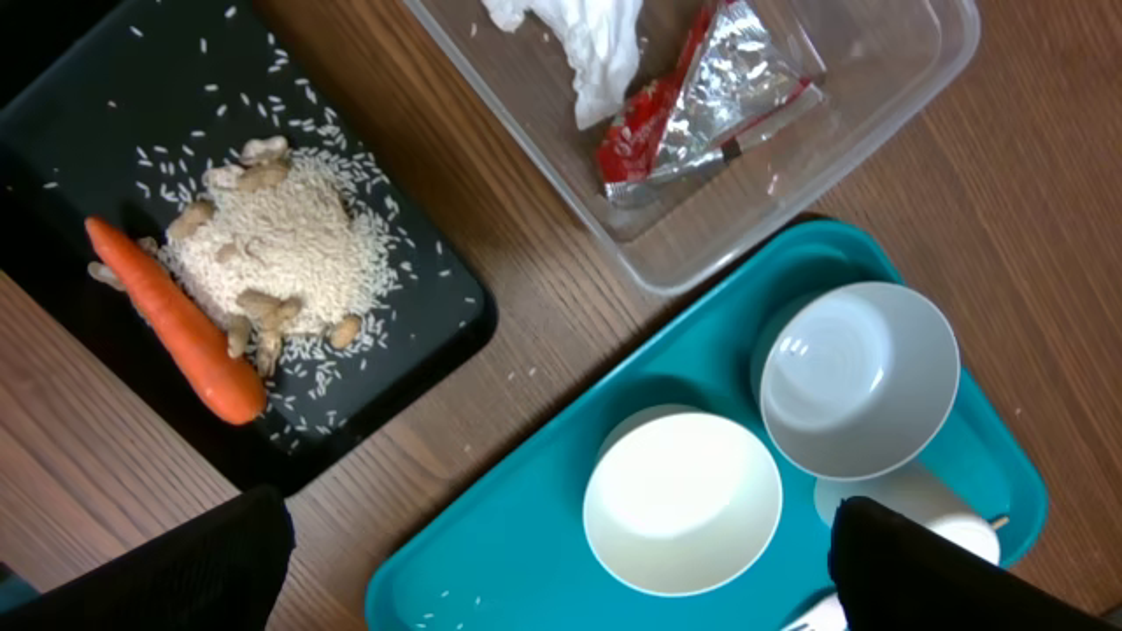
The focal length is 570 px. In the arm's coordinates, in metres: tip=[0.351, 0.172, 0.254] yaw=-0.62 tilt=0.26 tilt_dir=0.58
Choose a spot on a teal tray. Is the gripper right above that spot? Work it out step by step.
Teal tray: at (497, 570)
Going straight down, the gripper lands at: (521, 283)
Error right in the image ≈ -0.018 m
Error up in the image ≈ -0.198 m
Image right, in the arm's axes = (cos(yaw), sin(yaw)) = (cos(-0.62), sin(-0.62)) = (0.814, -0.581)
Image up, in the arm's axes = (-sin(yaw), cos(yaw)) = (0.581, 0.814)
Move = error right · image right + error up · image up = -0.018 · (0.814, -0.581) + (-0.198) · (0.581, 0.814) = (-0.130, -0.151) m
New position = tip + move = (0.351, 0.172) + (-0.130, -0.151) = (0.221, 0.021) m
Length of the move = √((-0.130)² + (-0.151)²) = 0.199 m
Lined up (within 0.02 m)? 0.199 ≥ 0.02, so no
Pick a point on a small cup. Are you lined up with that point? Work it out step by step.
Small cup: at (684, 496)
Going straight down, the gripper lands at: (521, 283)
Error right in the image ≈ 0.107 m
Error up in the image ≈ -0.143 m
Image right, in the arm's axes = (cos(yaw), sin(yaw)) = (cos(-0.62), sin(-0.62)) = (0.814, -0.581)
Image up, in the arm's axes = (-sin(yaw), cos(yaw)) = (0.581, 0.814)
Move = error right · image right + error up · image up = 0.107 · (0.814, -0.581) + (-0.143) · (0.581, 0.814) = (0.004, -0.179) m
New position = tip + move = (0.351, 0.172) + (0.004, -0.179) = (0.355, -0.007) m
Length of the move = √(0.004² + (-0.179)²) = 0.179 m
Lined up (within 0.02 m)? 0.179 ≥ 0.02, so no
